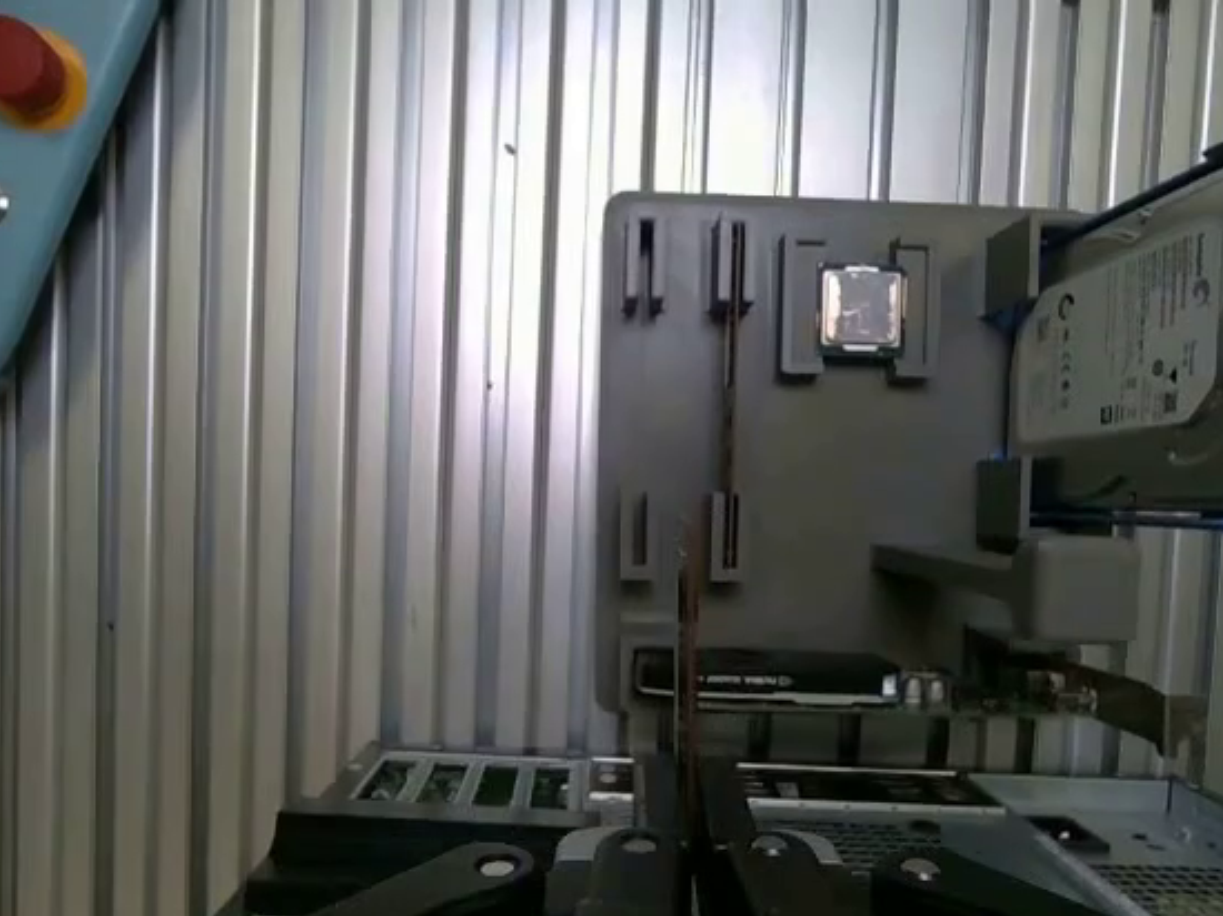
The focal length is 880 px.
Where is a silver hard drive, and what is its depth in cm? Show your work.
Position in the image: (1166, 365)
Endpoints: (1168, 196), (1168, 512)
Apparent size = 512 - 196 = 316 px
Actual size ~ 9.8 cm
Depth = focal length * actual size / apparent size = 880 * 9.8 / 316 = 27.3 cm
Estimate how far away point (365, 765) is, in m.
0.34
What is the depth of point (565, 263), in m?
0.37
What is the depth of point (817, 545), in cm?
36.8
